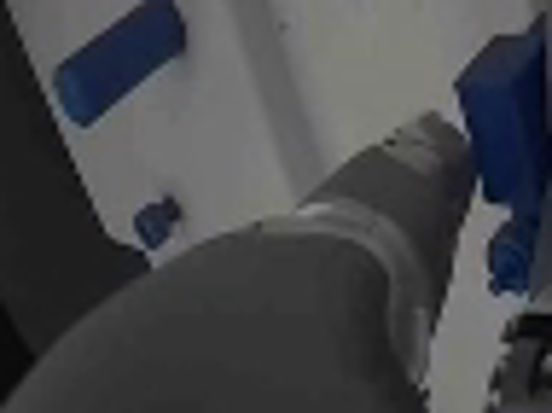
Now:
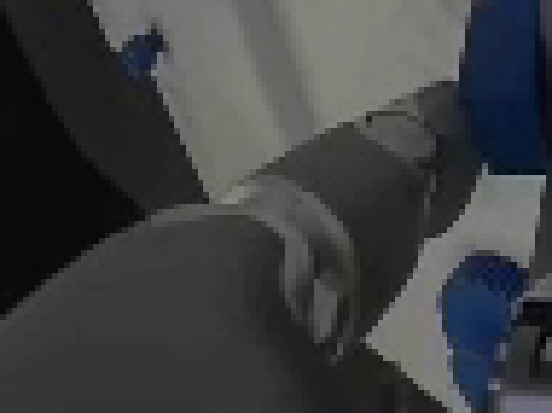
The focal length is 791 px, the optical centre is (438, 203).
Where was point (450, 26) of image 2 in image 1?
hidden
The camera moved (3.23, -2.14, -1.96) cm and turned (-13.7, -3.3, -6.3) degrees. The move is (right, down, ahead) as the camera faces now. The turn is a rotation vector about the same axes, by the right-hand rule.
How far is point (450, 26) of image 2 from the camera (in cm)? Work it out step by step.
In image 1: hidden, so can't triangulate
Depth by eye ≈ 16.2 cm
